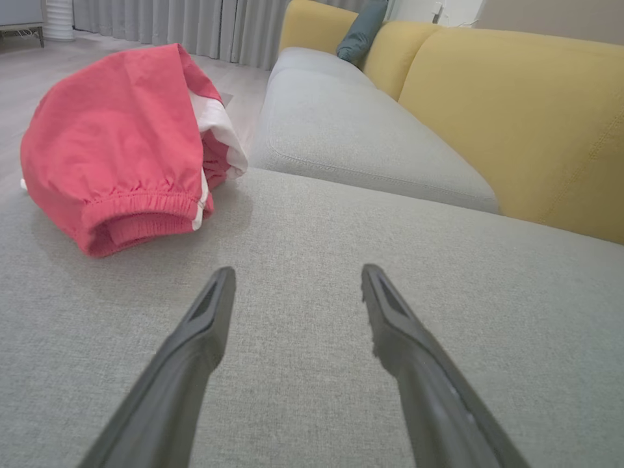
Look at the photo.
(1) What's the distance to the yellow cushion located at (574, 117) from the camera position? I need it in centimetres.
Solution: about 60.4 centimetres
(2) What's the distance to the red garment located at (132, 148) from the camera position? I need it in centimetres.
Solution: about 24.0 centimetres
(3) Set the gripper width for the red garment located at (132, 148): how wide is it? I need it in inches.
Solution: about 6.8 inches
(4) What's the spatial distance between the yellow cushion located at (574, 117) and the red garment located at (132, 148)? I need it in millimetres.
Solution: about 788 millimetres
